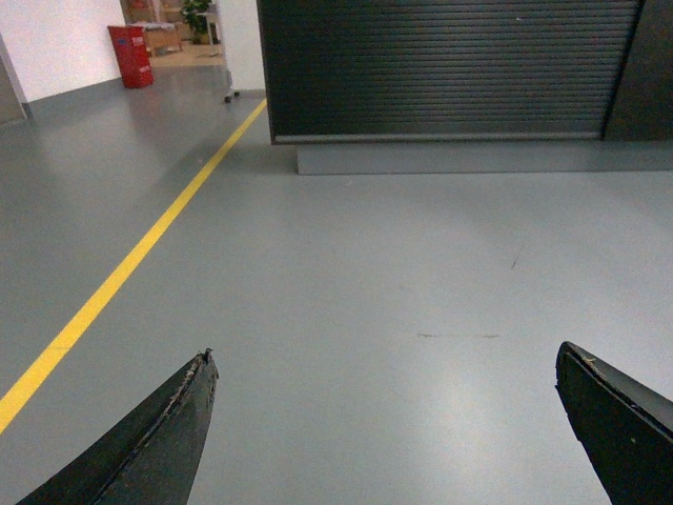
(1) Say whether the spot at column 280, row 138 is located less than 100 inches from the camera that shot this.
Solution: Yes.
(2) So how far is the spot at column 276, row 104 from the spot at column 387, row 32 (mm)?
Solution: Roughly 486 millimetres in a straight line.
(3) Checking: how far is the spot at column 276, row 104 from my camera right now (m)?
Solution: Around 1.624 metres.
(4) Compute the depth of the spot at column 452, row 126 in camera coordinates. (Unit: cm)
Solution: That's 166.4 centimetres.
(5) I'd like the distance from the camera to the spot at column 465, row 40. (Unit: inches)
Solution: 59.5 inches from the camera.
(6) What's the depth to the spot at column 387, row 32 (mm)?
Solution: Maybe 1498 millimetres.
